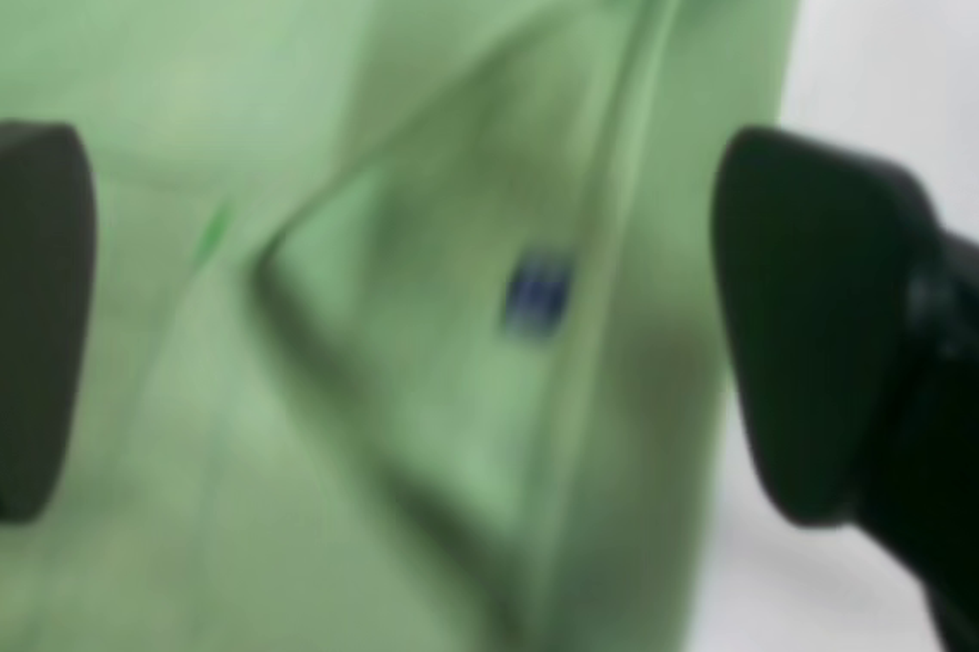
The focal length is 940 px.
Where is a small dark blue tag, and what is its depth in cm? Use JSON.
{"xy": [539, 291], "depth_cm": 20.7}
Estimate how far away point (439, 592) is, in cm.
20.2
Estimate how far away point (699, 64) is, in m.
0.207
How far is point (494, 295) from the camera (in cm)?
21.0
